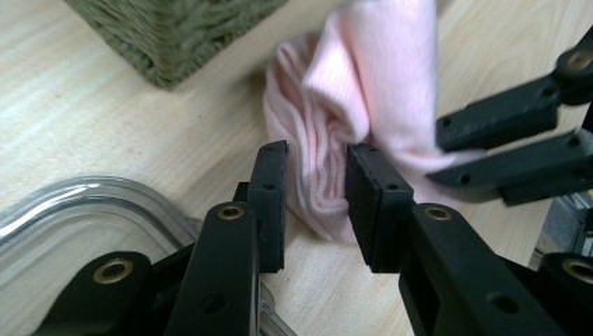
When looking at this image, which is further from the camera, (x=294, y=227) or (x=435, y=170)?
(x=294, y=227)

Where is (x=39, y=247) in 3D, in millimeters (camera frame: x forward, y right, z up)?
(91, -78, -24)

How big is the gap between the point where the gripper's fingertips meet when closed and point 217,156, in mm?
42

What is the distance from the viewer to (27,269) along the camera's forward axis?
0.089 m

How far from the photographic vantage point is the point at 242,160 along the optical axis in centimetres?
11.9

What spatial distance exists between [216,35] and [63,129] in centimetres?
6.2

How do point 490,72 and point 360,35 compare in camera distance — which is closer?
point 360,35

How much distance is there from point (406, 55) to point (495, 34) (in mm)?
174

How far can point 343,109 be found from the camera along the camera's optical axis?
0.077m

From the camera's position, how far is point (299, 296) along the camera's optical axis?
0.368ft

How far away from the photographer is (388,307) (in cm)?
12.2

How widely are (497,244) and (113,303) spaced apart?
16.6 cm

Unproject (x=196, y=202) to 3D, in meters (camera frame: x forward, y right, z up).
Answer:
(0.109, -0.035, -0.013)

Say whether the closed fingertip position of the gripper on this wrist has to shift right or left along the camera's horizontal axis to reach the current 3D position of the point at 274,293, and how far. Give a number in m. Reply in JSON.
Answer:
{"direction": "left", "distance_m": 0.018}

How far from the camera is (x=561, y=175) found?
80 mm

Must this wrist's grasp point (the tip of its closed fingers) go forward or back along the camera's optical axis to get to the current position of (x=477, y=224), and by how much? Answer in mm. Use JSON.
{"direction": "forward", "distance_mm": 37}

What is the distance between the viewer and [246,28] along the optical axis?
5.06 inches

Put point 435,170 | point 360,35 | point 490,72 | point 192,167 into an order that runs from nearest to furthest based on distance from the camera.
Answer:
point 360,35, point 435,170, point 192,167, point 490,72

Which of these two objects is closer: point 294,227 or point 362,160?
point 362,160

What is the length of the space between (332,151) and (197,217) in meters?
0.053

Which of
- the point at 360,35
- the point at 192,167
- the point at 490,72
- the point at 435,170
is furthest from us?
the point at 490,72

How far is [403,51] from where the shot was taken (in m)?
0.069

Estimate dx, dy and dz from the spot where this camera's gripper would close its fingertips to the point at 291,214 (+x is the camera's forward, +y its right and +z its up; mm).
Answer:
(7, -12, -12)

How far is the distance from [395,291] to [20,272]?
0.424 feet

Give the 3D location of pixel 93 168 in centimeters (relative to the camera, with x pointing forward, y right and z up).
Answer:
(10.1, -6.8, 0.0)

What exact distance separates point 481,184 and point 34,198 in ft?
0.446

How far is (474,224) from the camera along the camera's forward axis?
0.148 m
